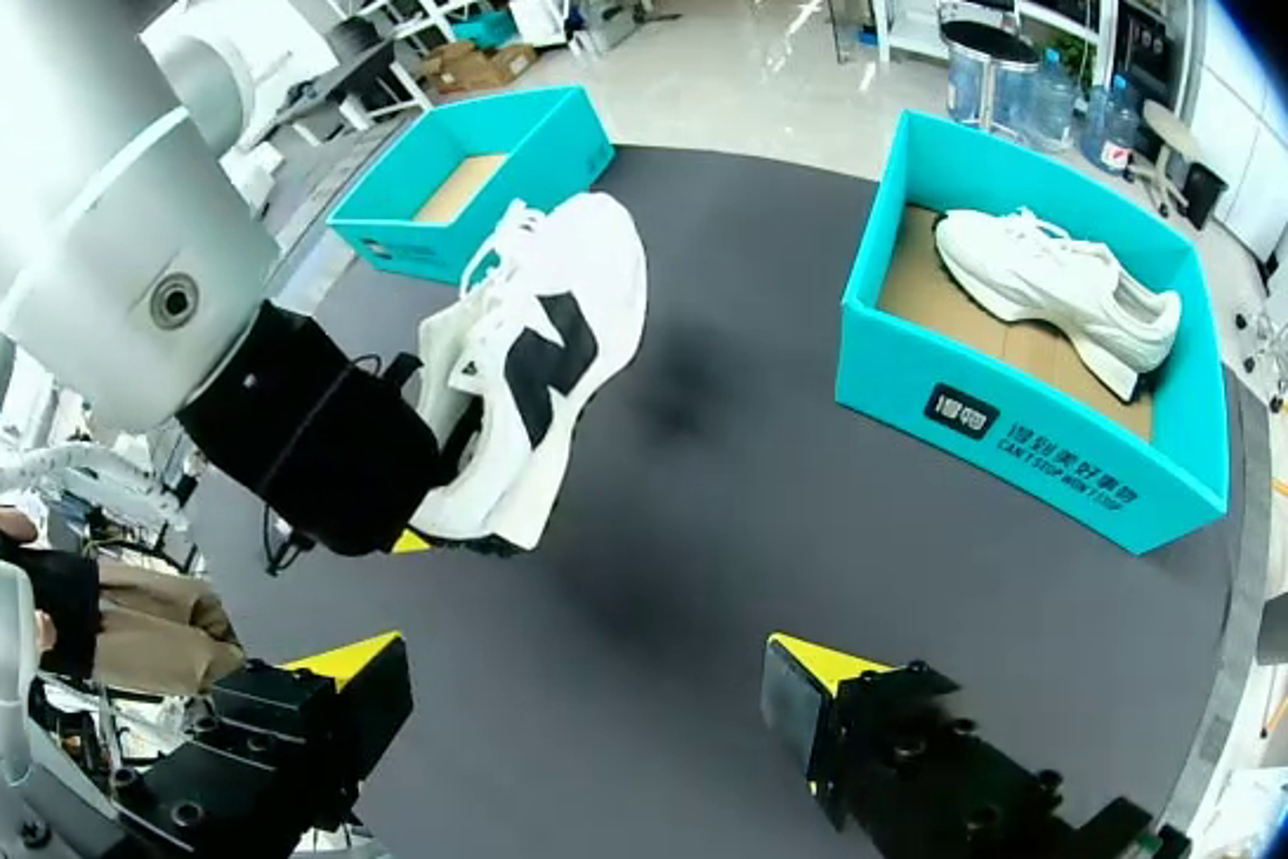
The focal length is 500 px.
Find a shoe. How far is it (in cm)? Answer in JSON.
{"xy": [534, 336], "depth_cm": 30.7}
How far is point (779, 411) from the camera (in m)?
0.429
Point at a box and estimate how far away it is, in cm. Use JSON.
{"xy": [1001, 400], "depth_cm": 25.3}
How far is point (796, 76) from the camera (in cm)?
170.9
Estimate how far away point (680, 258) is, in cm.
53.6
